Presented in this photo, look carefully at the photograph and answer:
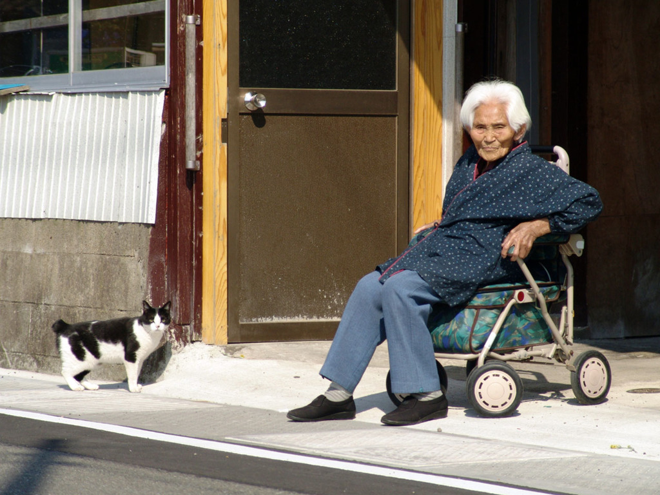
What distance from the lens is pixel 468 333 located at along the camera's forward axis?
9266 millimetres

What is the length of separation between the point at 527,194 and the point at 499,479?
232 cm

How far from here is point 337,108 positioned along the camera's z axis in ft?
42.5

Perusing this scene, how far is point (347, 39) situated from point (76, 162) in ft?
7.73

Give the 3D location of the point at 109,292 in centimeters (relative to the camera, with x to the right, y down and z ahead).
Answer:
(-157, 32, 1334)

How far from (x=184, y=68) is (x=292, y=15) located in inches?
33.4

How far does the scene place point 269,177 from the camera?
12.8m

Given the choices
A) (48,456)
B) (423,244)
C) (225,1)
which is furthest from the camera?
(225,1)

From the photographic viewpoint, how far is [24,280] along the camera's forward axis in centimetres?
1462

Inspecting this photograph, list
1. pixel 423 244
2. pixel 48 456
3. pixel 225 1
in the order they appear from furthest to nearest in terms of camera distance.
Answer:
pixel 225 1
pixel 423 244
pixel 48 456

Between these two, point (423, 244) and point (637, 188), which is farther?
point (637, 188)

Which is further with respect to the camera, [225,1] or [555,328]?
[225,1]

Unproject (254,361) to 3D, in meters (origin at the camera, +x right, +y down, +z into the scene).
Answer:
(-0.49, 0.74, 12.12)

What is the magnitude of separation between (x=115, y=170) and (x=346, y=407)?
14.4ft

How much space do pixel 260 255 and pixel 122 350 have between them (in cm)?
120

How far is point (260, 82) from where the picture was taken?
12.7 m

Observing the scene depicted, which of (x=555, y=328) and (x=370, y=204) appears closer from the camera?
(x=555, y=328)

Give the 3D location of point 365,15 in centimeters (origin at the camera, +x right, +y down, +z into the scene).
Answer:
(24, -161, 1302)

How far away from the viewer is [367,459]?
8008 millimetres

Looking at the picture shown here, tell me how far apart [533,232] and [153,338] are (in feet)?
12.4

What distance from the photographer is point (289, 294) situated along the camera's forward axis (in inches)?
508

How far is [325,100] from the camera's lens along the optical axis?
12.9m

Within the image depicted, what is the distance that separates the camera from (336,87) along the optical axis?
13.0 m
